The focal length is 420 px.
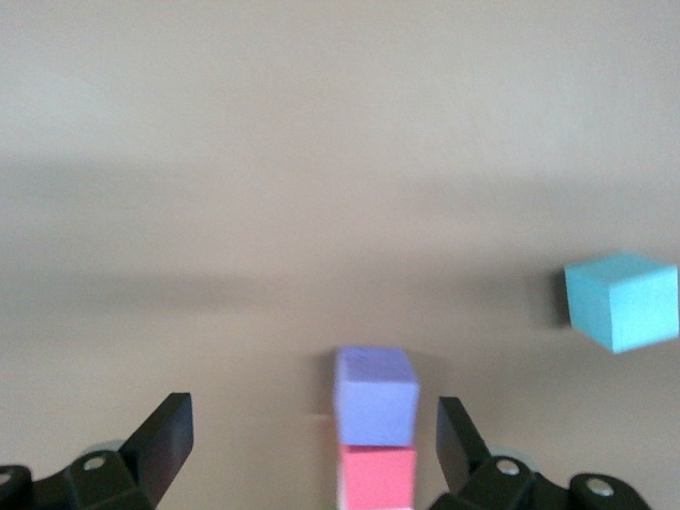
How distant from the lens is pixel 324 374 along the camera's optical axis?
39.1cm

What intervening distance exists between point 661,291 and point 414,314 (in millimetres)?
203

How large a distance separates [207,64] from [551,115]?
282 millimetres

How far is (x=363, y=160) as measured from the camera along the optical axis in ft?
1.13

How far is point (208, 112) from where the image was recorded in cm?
32.4

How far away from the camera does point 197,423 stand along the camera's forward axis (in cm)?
39.1

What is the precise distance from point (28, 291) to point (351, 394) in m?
0.28

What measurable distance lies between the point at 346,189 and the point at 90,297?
9.29 inches

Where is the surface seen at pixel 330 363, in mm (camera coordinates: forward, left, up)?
(388, 9, -101)

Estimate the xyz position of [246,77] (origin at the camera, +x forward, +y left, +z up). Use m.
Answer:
(0.321, 0.072, 0.136)

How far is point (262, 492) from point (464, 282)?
292mm

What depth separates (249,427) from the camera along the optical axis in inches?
15.65

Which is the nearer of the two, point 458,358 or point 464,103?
point 464,103

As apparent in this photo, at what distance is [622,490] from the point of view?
0.307 ft

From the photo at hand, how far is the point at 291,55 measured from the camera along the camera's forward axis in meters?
0.32

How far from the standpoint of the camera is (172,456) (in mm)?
133

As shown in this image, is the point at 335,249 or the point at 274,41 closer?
the point at 274,41

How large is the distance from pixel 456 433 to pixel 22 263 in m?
0.37

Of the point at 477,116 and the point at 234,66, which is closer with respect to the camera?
the point at 234,66

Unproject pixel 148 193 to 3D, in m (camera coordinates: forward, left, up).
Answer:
(0.335, 0.154, 0.049)

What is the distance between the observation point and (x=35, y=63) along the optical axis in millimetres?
306
